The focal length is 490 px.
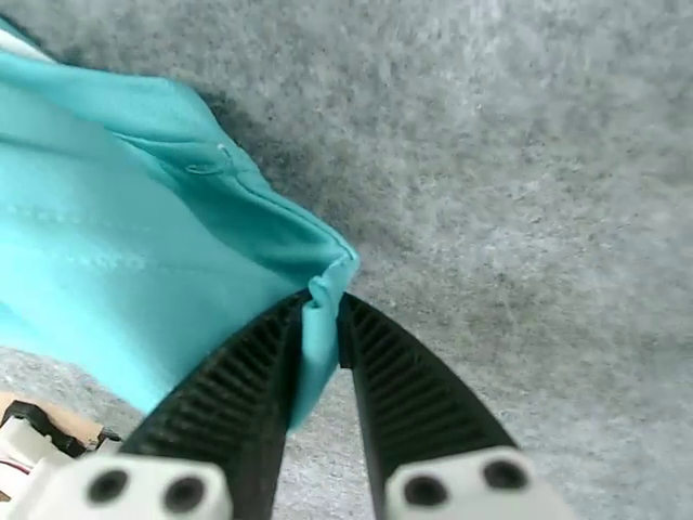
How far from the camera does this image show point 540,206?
0.136m

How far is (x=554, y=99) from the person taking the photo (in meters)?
0.118

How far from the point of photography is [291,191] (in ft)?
0.486

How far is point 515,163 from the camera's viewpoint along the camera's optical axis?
0.130m

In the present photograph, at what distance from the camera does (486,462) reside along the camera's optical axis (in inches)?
3.03

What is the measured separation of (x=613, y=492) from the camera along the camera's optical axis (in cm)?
20.3

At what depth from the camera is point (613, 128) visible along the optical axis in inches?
4.72

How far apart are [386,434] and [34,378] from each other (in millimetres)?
219

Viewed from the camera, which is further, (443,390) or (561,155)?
(561,155)

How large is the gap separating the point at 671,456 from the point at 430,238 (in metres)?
0.131

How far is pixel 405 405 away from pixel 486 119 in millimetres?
74

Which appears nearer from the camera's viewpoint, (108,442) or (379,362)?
(379,362)

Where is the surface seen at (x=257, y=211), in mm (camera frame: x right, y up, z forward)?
(-24, 12, 144)

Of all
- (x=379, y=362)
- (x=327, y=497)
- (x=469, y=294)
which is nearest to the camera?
(x=379, y=362)

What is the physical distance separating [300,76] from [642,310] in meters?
0.122

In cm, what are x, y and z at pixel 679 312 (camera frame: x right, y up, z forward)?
(10.1, -1.8, 14.7)

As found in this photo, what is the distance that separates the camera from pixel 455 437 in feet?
0.275

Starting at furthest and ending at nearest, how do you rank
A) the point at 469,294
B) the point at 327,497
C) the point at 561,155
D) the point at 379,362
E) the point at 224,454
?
the point at 327,497, the point at 469,294, the point at 561,155, the point at 379,362, the point at 224,454

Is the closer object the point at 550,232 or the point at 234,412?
the point at 234,412

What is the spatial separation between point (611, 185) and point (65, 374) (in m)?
0.234

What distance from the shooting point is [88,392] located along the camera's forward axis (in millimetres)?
233

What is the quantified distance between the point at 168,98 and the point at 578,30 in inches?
3.98

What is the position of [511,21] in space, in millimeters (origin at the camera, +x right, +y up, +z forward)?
(38, 52, 110)
